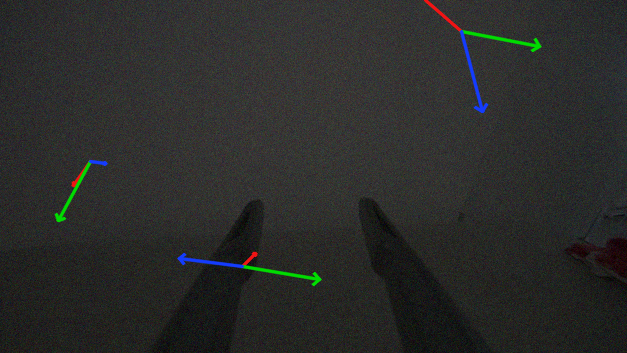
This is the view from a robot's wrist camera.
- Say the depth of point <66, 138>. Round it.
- 15 in
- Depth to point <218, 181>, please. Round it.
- 19 in
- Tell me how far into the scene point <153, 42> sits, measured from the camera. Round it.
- 14 in
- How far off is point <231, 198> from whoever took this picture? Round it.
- 19 in
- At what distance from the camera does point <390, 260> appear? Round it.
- 3 in
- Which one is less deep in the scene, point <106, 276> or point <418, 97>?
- point <106, 276>
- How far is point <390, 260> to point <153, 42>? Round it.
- 17 in
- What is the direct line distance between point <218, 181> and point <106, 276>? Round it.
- 9 in
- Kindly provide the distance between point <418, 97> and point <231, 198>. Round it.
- 18 in
